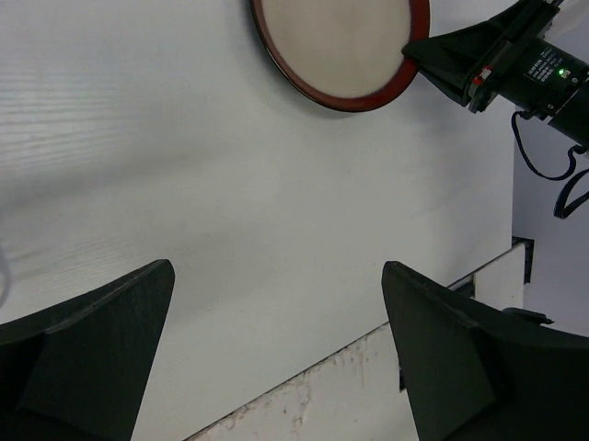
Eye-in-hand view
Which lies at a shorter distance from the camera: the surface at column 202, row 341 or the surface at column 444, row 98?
the surface at column 202, row 341
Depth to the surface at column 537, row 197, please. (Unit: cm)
approximately 68.0 centimetres
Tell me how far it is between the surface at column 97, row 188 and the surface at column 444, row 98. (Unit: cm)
approximately 45.4 centimetres
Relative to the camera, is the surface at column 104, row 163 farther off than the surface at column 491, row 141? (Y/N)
N
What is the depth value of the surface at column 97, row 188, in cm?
approximately 27.5 centimetres
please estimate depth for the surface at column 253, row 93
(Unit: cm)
approximately 33.6 centimetres
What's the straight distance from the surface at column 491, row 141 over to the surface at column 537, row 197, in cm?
approximately 18.6 centimetres
